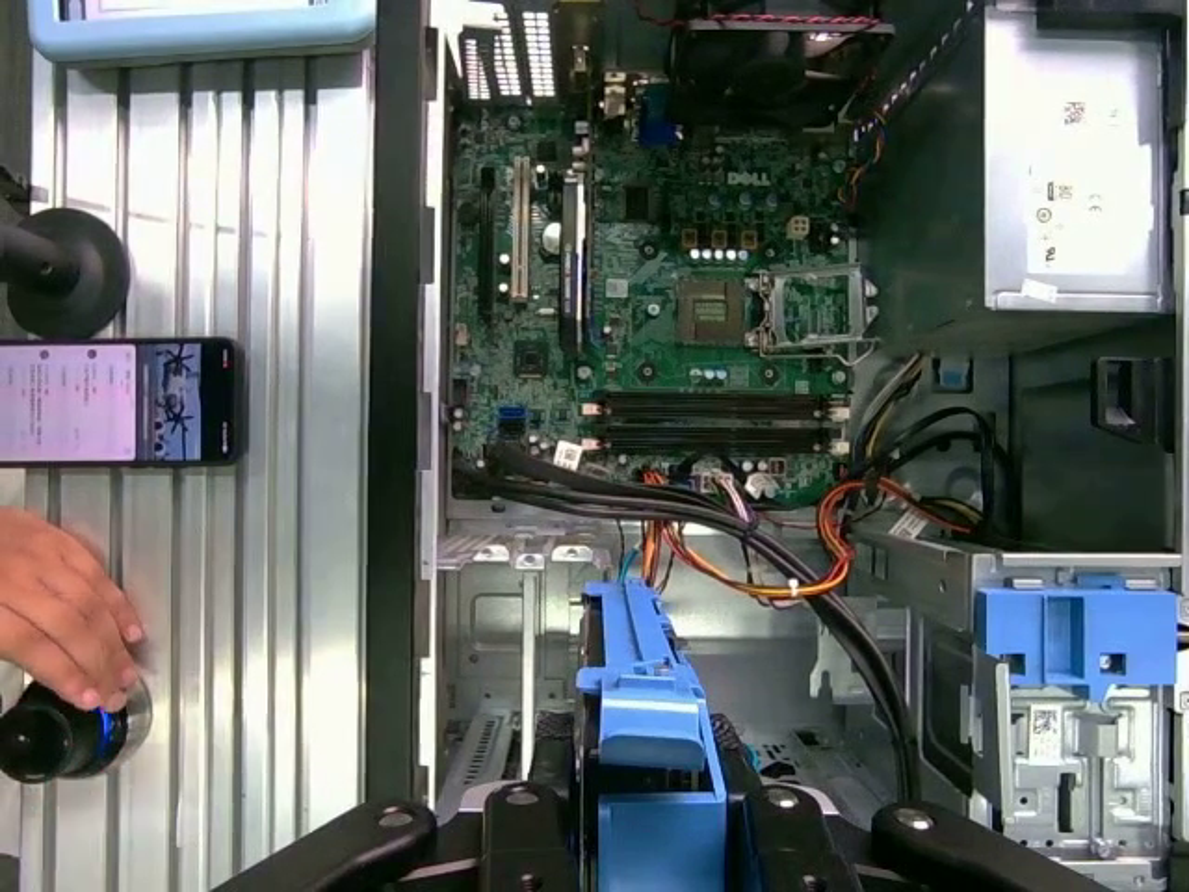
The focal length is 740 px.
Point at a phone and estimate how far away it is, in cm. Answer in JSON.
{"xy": [112, 398], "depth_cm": 45.1}
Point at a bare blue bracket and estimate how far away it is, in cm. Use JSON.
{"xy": [1078, 642], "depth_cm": 30.0}
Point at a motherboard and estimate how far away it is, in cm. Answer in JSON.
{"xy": [688, 279], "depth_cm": 45.1}
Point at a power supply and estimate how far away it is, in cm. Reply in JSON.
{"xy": [1078, 168], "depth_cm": 31.3}
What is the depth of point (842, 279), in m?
0.454
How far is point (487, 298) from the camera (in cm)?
44.5
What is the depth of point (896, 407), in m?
0.457
